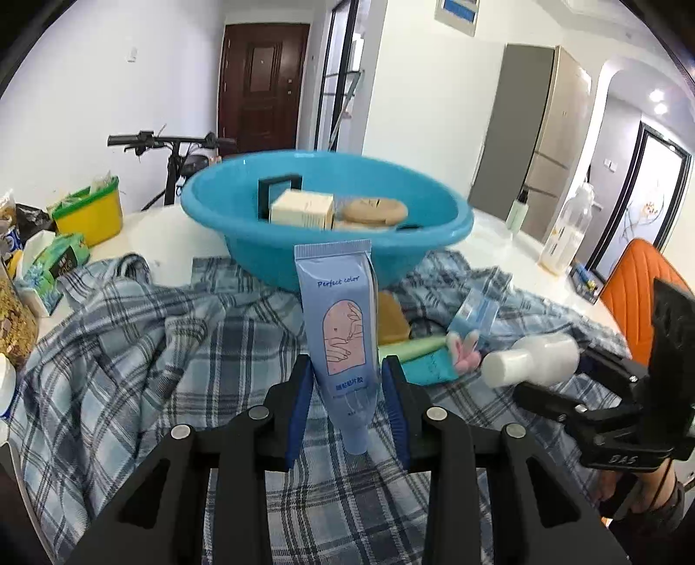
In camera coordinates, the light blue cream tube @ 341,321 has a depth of 11.0 cm.
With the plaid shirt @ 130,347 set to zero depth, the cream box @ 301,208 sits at 7.6 cm.
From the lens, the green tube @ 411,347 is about 20.9 cm away.
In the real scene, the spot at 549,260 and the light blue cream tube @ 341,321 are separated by 50.6 cm, point to point.
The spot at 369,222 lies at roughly 29.3 cm from the camera.
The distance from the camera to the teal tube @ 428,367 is 19.3 cm.
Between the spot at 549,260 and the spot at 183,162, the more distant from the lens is the spot at 183,162.
